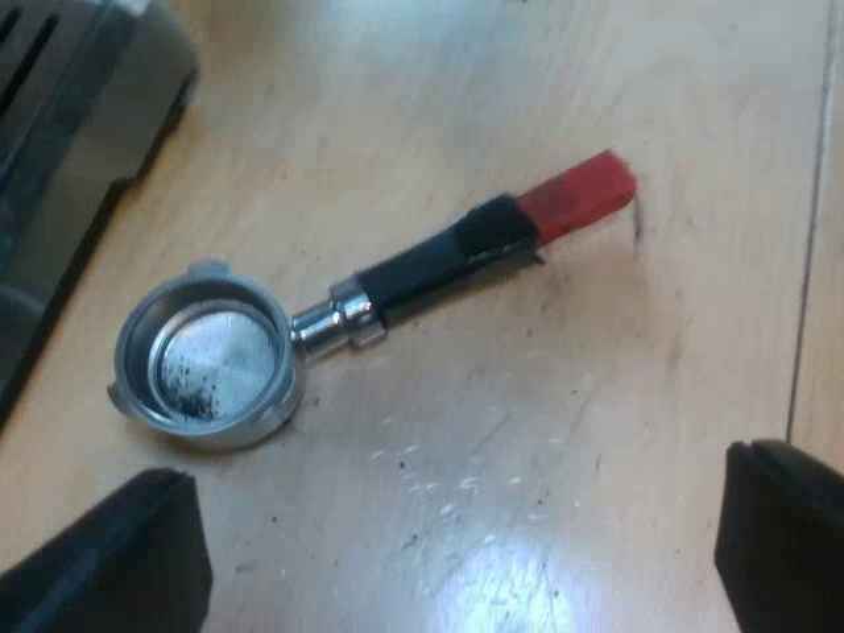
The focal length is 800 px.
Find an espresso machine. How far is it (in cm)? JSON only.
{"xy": [73, 119], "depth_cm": 29.7}
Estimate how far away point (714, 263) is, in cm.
33.2
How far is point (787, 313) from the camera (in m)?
0.323
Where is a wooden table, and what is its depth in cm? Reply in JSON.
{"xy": [528, 434], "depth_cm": 30.1}
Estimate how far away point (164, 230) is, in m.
0.336
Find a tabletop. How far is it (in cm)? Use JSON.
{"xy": [807, 263], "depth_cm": 33.3}
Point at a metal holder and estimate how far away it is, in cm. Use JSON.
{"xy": [211, 363], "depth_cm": 29.3}
